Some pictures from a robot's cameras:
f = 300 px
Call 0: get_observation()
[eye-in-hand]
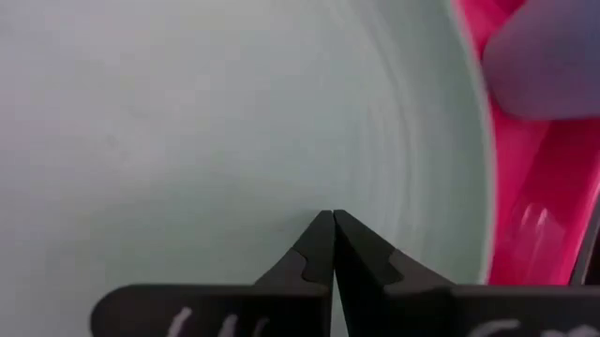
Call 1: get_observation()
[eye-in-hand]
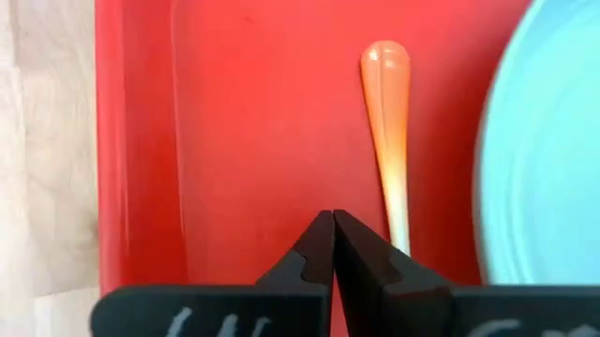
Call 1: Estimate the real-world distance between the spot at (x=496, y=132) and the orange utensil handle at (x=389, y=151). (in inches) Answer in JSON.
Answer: {"value_in": 1.5}
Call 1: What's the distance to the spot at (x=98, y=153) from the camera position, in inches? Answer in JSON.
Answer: {"value_in": 4.0}
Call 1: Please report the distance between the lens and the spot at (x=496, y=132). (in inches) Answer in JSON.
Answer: {"value_in": 4.0}
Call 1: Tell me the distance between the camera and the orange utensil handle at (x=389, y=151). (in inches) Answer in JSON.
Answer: {"value_in": 4.8}
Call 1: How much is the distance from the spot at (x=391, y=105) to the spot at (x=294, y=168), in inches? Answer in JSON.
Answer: {"value_in": 1.9}
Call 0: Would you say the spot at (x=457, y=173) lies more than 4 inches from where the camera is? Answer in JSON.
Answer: {"value": true}
